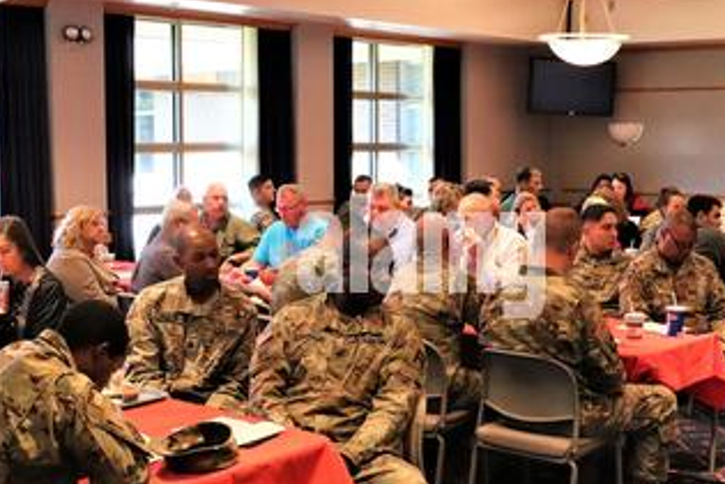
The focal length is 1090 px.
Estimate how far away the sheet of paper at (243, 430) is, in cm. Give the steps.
Endpoints: (210, 420), (284, 428)
Physical size ≈ 22.3 cm
Size in the image = √((284 - 210)² + (428 - 420)²) = 74 px
Depth = focal length · physical size / size in the image = 1090 · 22.3 / 74 = 328.5 cm
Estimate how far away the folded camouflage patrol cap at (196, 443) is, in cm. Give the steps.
Endpoints: (162, 460), (234, 438)
Physical size ≈ 20.7 cm
Size in the image = √((234 - 162)² + (460 - 438)²) = 75 px
Depth = focal length · physical size / size in the image = 1090 · 20.7 / 75 = 300.8 cm
